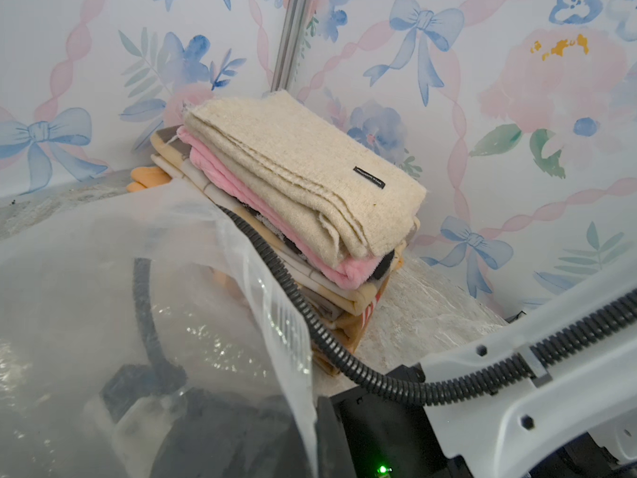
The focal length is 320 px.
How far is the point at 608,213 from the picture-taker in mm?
524

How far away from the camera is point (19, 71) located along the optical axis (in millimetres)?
415

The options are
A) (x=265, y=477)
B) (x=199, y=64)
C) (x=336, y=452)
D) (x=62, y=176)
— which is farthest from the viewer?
(x=199, y=64)

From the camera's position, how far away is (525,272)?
631mm

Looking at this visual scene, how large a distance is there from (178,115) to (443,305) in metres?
0.630

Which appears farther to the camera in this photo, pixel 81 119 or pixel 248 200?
pixel 81 119

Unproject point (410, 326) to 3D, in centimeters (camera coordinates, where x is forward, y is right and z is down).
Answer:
(53.3, 15.3, 13.5)

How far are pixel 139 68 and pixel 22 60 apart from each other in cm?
15.7

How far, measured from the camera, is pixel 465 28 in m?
0.549

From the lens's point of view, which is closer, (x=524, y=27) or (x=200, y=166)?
(x=200, y=166)

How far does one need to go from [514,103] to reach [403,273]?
341 millimetres

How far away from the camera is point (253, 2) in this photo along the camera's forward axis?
2.067 feet

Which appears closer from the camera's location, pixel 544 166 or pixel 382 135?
pixel 544 166

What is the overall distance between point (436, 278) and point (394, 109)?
0.345 m

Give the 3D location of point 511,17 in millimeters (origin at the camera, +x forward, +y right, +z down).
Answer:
(507, 313, -338)

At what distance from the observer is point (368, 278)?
1.387 ft

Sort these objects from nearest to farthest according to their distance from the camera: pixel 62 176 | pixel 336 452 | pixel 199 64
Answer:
pixel 336 452 → pixel 62 176 → pixel 199 64

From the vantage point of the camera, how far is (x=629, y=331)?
5.32 inches

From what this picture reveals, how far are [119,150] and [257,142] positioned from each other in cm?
33.3

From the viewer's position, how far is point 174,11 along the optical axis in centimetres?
52.4

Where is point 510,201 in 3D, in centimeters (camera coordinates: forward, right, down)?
(60.3, 36.3, -6.7)

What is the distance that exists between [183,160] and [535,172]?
1.975 ft

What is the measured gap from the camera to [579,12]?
1.507 feet
